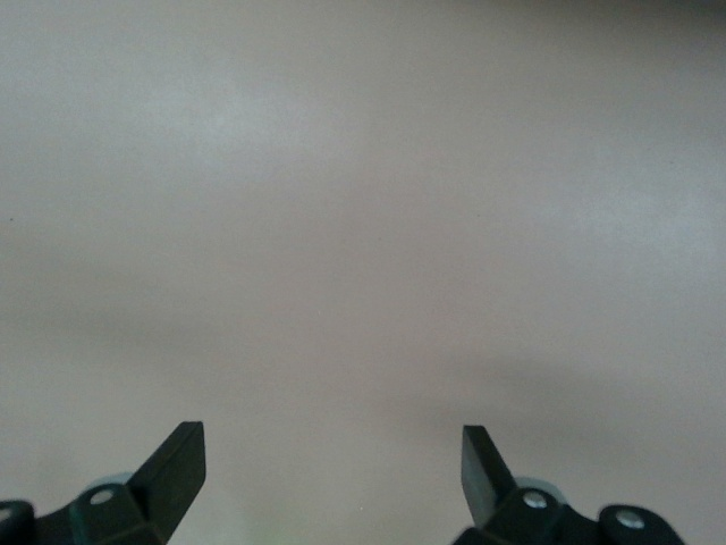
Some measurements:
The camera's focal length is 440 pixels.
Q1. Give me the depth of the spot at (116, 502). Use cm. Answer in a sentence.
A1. The depth of the spot at (116, 502) is 10.6 cm.

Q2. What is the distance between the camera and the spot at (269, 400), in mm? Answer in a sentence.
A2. In this image, the depth of the spot at (269, 400) is roughly 599 mm.

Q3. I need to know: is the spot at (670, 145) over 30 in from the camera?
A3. no

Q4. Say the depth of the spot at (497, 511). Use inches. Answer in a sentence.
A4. The distance between the lens and the spot at (497, 511) is 4.2 in.

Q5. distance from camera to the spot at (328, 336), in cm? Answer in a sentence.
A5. Looking through the camera, the spot at (328, 336) is about 58.5 cm away.

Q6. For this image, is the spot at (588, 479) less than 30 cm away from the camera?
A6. no

